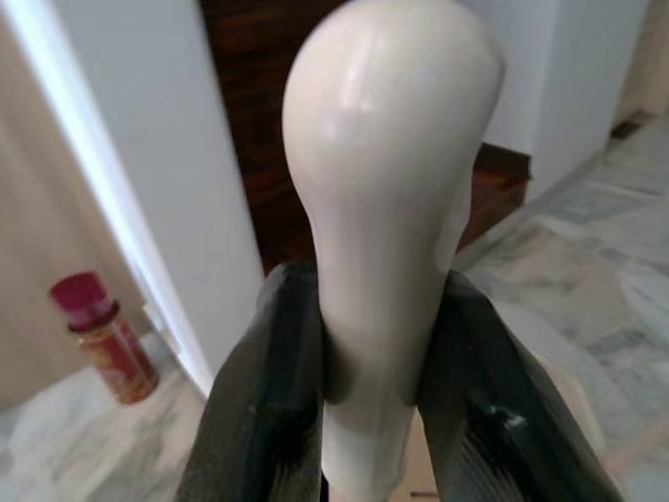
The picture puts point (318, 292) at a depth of 7.4 centimetres.
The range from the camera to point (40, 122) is 83.2 centimetres.
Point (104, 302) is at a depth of 86.5 centimetres.
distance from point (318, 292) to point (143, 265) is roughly 78.7 centimetres
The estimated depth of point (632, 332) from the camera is 100.3 centimetres.
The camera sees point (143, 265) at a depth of 77.8 centimetres.
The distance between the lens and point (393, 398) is 8.0 centimetres.
